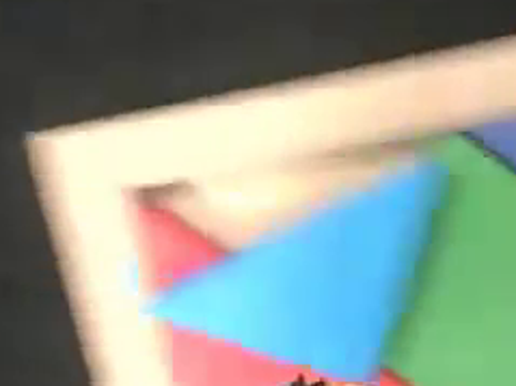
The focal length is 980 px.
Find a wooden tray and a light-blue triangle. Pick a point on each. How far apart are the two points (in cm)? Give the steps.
Wooden tray: pixel (435, 108), depth ≈ 14.9 cm
Light-blue triangle: pixel (305, 290), depth ≈ 15.1 cm
Difference in the image plane ≈ 3.4 cm
Depth difference = 15.1 - 14.9 = 0.2 cm
Straight-line distance = √(difference in the image plane² + depth difference²) = √(3.4² + 0.2²) = 3.4 cm
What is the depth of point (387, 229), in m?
0.15
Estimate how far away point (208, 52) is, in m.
0.15
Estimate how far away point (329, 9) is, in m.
0.15
